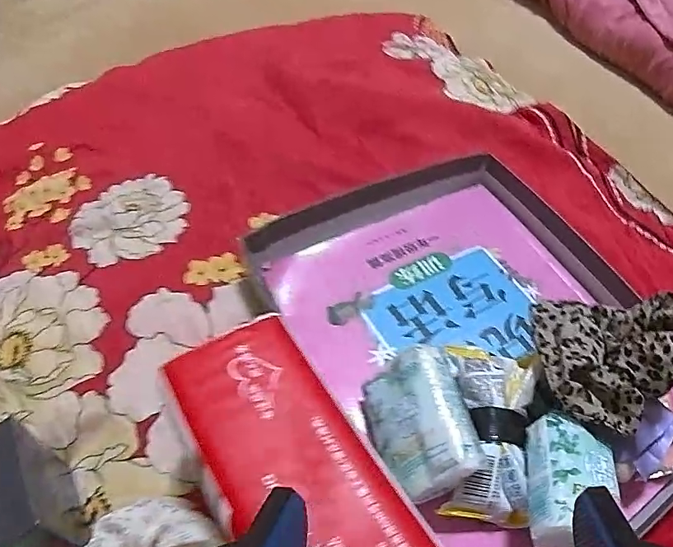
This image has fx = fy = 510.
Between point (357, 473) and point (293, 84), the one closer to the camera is point (357, 473).
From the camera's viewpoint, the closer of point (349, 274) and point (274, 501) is point (274, 501).
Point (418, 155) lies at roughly 45.1cm from the camera.
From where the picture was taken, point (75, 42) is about 69.3cm away.
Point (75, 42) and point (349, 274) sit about 68.3cm from each other.
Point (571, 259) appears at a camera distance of 36.4cm.
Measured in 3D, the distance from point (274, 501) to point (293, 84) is 49.1cm.
